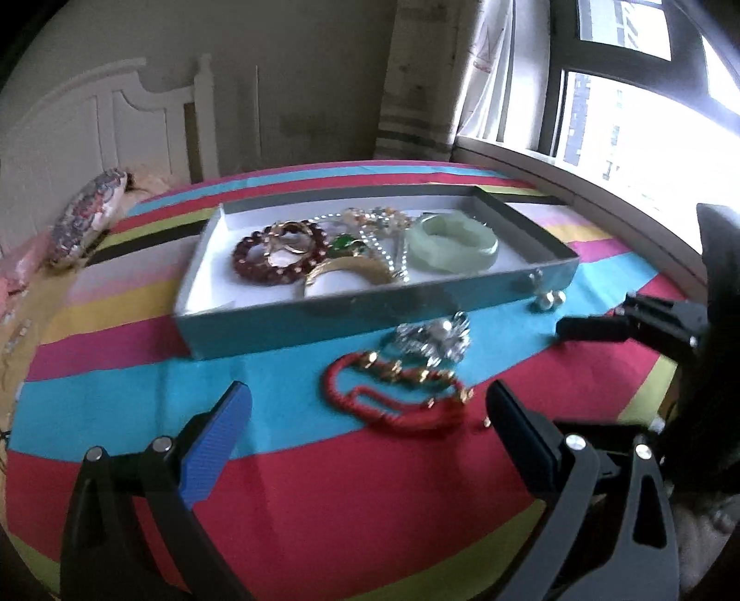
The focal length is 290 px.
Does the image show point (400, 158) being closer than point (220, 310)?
No

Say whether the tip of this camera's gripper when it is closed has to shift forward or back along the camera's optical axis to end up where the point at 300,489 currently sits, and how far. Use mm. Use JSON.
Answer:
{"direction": "back", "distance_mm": 38}

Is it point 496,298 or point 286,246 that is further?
point 286,246

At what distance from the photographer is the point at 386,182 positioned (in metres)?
0.406

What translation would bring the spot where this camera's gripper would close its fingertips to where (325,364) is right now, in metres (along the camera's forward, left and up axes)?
(0.012, 0.022, 0.004)

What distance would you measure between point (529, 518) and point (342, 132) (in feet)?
4.062

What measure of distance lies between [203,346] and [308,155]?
110.4 centimetres

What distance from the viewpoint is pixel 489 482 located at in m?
0.095

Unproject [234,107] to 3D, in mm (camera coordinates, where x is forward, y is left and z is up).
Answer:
(787, 503, 736)

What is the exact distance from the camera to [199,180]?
2.971 feet

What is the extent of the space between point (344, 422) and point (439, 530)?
6.2 centimetres

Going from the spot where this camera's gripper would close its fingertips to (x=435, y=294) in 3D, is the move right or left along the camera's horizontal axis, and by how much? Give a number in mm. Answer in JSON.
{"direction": "right", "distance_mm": 37}

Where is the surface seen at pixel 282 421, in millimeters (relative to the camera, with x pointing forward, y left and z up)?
(116, 39, -52)

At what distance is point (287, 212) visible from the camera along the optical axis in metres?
0.264

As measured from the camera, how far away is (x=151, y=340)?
0.471 ft

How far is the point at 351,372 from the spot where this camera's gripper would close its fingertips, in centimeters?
1.3

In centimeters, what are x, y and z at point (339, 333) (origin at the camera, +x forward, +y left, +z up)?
(15.4, 1.6, -1.5)

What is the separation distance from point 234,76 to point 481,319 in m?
1.153

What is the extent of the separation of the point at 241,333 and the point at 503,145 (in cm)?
81.3

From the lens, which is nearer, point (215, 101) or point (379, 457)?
point (379, 457)

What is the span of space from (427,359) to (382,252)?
0.103 meters

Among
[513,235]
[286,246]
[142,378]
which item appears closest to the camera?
[142,378]

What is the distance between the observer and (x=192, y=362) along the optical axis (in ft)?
0.444

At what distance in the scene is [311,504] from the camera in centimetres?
8.8

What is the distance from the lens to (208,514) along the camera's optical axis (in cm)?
7.7

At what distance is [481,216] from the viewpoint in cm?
30.3

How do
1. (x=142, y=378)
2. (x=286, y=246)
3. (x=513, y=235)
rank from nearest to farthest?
(x=142, y=378) < (x=286, y=246) < (x=513, y=235)
